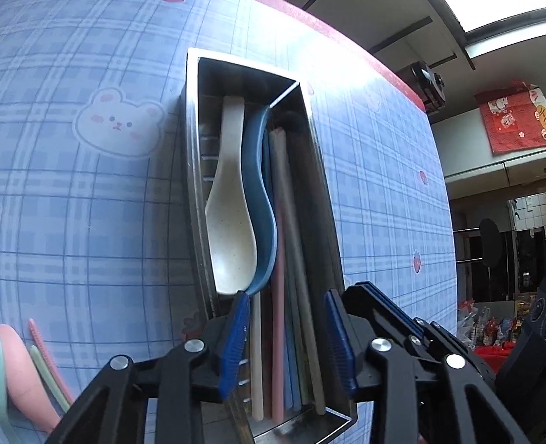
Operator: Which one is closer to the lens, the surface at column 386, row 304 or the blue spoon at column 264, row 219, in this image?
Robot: the surface at column 386, row 304
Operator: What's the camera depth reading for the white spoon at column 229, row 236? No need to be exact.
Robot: about 15cm
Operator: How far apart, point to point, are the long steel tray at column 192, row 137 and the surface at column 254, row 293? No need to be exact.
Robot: about 9cm
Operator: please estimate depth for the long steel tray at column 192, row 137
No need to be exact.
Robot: about 12cm
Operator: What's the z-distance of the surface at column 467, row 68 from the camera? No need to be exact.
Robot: about 99cm
